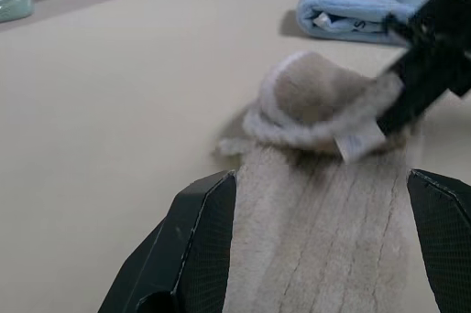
Prompt: For a two-finger grasp, how wide is the small printed label (centimeters)?
Response: 1.4

Prompt: Longest side of the small printed label — how long (centimeters)?
Response: 2.6

Prompt: Between the small printed label and the towel near column 342, row 5, which is further from where the shot was taken?
Response: towel

